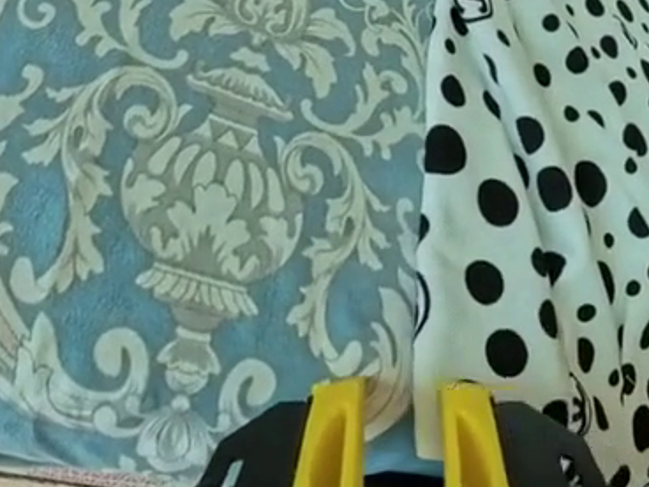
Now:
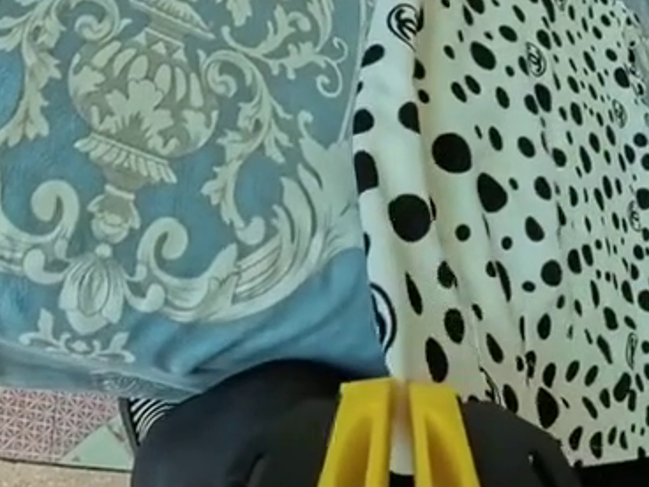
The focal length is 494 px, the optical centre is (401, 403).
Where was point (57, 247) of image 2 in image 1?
[128, 404]
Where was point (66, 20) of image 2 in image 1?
[112, 115]
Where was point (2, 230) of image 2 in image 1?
[65, 389]
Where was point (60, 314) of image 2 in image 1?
[141, 459]
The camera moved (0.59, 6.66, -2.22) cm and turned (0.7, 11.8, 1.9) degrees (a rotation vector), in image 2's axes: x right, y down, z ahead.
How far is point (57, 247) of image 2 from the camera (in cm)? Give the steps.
Same point in image 1: (128, 404)
Lens distortion: too large to triangulate
Depth by eye ≈ 16.1 cm
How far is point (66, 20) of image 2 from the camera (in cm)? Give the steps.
Same point in image 1: (112, 115)
Lens distortion: too large to triangulate
Depth by eye ≈ 14.9 cm
